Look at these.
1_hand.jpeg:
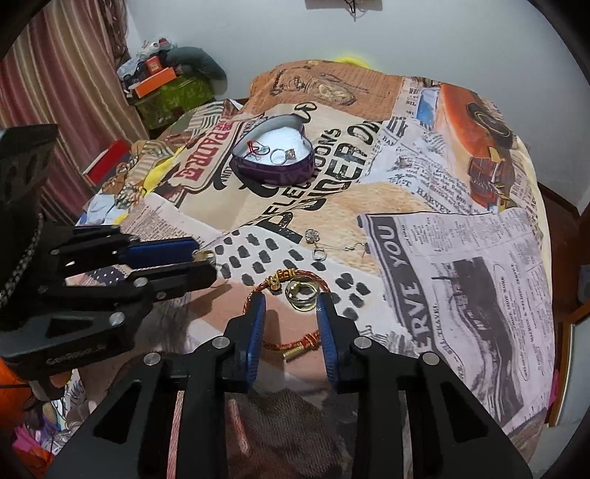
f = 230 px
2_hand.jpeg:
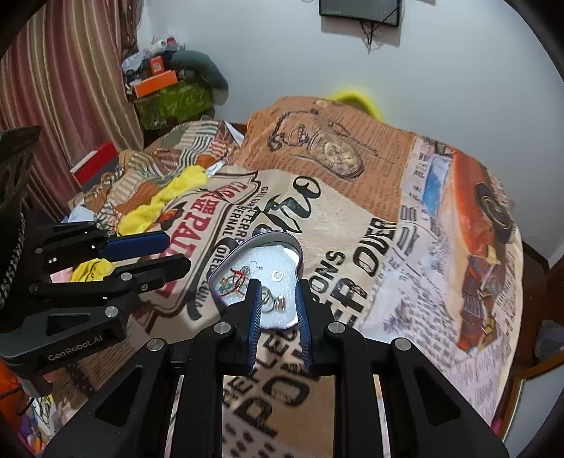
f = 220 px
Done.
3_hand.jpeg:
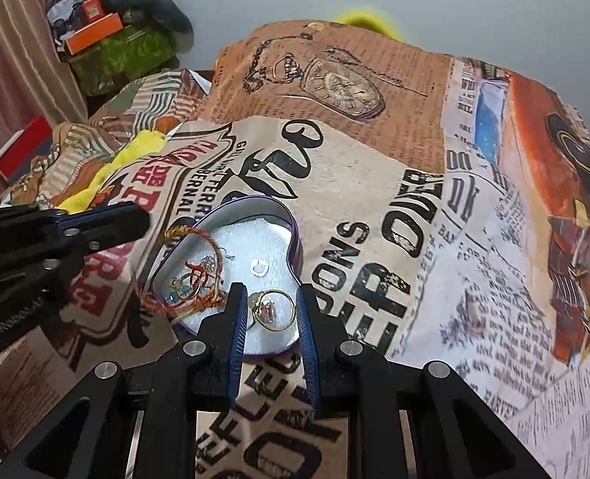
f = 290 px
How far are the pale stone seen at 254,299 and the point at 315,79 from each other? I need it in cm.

34.3 cm

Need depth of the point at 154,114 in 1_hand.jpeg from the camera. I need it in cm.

125.2 cm

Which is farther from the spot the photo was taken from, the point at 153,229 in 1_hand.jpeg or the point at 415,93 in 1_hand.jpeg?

the point at 415,93 in 1_hand.jpeg

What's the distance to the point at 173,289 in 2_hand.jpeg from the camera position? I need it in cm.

22.5 cm

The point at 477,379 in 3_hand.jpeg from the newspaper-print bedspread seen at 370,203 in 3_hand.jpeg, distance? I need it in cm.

15.5 cm

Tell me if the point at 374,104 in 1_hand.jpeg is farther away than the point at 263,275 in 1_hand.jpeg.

yes

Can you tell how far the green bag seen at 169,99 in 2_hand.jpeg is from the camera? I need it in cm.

109.6 cm

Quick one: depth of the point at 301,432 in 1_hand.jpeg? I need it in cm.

8.1 cm

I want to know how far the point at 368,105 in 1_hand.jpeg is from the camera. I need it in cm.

44.3 cm

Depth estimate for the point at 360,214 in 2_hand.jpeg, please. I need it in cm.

31.2 cm

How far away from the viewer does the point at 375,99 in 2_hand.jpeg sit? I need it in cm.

94.0 cm

